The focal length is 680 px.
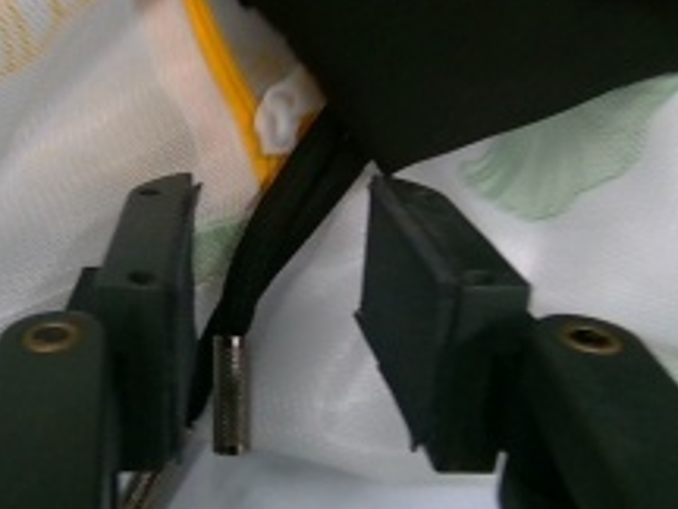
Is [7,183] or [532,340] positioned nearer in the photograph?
[532,340]

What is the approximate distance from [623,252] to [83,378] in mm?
103

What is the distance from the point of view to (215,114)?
0.108 m

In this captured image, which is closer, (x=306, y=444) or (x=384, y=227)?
(x=384, y=227)

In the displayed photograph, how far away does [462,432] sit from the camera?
7.8 cm

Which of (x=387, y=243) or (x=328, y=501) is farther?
(x=328, y=501)

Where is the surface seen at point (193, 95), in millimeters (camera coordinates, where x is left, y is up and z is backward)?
(25, 27, -113)

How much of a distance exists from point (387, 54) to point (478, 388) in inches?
1.98

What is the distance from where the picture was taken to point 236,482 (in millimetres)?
122

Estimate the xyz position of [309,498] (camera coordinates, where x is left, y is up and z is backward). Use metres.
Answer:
(0.006, -0.044, -0.124)

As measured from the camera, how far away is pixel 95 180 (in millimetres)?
108

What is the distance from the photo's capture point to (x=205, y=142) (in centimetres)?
10.8

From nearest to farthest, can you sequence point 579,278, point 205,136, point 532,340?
point 532,340 < point 205,136 < point 579,278

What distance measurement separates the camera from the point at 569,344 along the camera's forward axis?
7.0 centimetres

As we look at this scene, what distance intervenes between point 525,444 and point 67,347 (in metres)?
0.047

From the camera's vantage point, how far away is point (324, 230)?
11.1 centimetres

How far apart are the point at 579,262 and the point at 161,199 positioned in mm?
78

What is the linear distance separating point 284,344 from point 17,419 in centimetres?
5.8

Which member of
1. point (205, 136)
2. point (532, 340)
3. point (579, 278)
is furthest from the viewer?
point (579, 278)

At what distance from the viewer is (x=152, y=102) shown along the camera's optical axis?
0.370ft

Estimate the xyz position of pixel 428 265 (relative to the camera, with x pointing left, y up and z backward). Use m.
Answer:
(-0.009, -0.001, -0.078)

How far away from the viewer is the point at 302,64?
0.351 ft

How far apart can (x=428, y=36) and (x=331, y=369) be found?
53 millimetres
